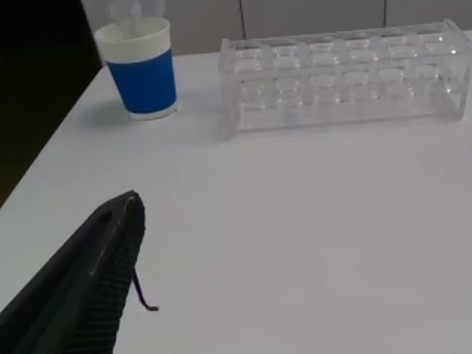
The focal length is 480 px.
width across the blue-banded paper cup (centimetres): 6.5
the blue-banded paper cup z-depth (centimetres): 48.6
